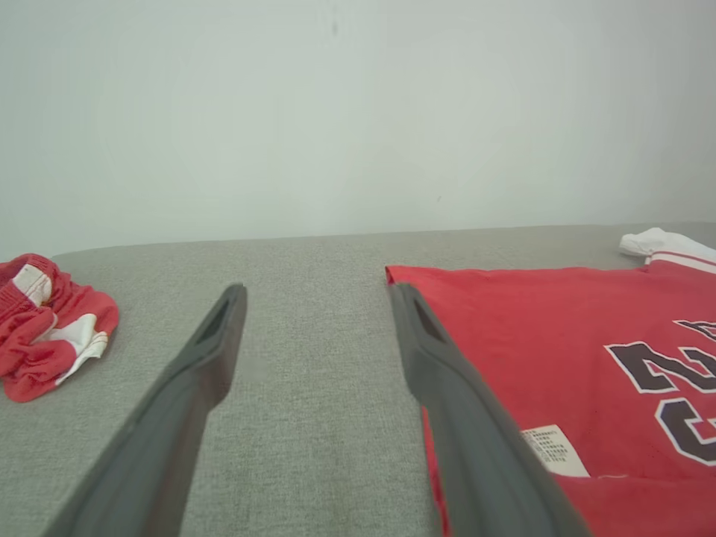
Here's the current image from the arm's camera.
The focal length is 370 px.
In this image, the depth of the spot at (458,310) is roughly 12.3 inches.
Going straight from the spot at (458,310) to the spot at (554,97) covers 19.3 inches.
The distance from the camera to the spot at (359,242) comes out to 17.5 inches.
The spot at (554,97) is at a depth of 24.3 inches.
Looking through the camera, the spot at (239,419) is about 8.3 inches away.
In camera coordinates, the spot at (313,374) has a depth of 9.6 inches.
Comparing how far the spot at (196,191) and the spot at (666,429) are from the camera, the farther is the spot at (196,191).
